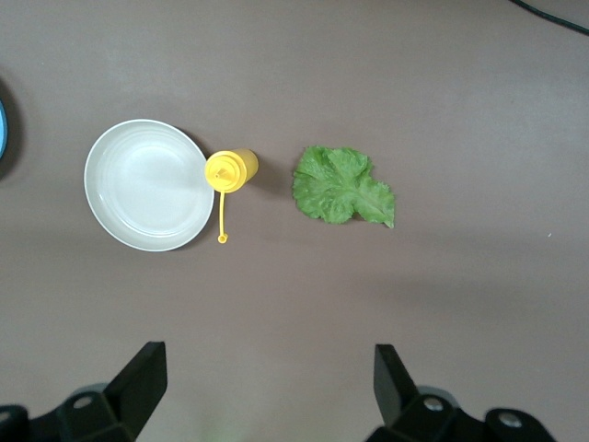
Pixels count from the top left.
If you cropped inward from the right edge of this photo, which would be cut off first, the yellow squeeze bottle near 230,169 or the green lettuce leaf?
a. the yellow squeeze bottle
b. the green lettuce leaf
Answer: b. the green lettuce leaf
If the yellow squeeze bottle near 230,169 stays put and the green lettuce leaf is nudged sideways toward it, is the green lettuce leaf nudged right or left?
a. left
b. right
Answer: a. left
